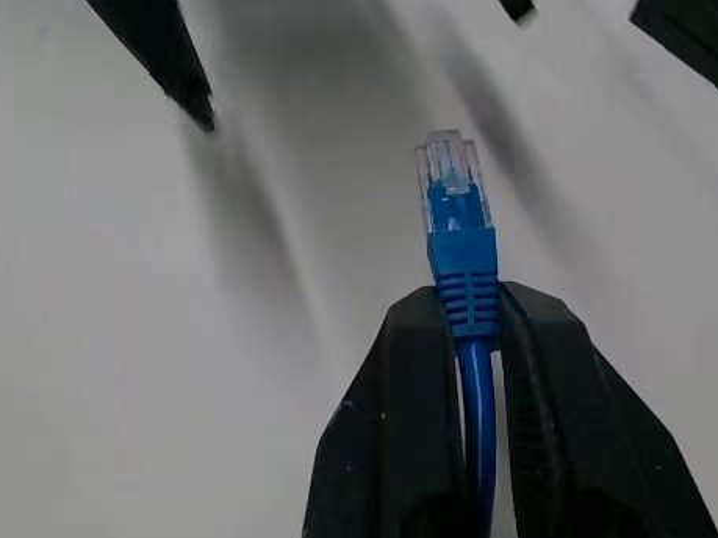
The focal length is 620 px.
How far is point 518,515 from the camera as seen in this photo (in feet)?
0.246

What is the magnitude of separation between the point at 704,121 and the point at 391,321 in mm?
181

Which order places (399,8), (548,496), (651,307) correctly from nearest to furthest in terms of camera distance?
(548,496), (651,307), (399,8)

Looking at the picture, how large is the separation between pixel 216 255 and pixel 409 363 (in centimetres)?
11.5

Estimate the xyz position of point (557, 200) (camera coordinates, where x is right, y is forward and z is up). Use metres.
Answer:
(0.061, 0.186, 0.021)

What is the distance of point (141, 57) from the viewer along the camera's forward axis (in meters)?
0.128

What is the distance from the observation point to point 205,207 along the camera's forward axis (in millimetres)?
184

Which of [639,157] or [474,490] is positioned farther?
[639,157]

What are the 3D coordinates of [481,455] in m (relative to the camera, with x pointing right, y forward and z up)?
(0.015, 0.077, -0.023)

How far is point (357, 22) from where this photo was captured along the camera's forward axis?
0.220m

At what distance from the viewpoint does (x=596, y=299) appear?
0.557ft

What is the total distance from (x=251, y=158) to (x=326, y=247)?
0.040 metres

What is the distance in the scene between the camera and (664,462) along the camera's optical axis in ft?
0.205

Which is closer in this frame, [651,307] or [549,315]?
[549,315]

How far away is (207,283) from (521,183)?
0.098m

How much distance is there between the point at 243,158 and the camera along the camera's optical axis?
192mm

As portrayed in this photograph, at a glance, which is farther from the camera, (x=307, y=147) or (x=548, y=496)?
(x=307, y=147)

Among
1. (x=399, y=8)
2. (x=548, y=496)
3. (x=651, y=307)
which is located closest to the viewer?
(x=548, y=496)

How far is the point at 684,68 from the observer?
8.63 inches

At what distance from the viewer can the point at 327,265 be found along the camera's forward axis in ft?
0.571

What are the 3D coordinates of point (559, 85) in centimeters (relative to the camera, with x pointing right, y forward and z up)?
(7.1, 21.1, 6.5)

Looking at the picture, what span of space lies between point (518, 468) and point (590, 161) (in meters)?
0.145

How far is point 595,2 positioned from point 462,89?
0.254ft
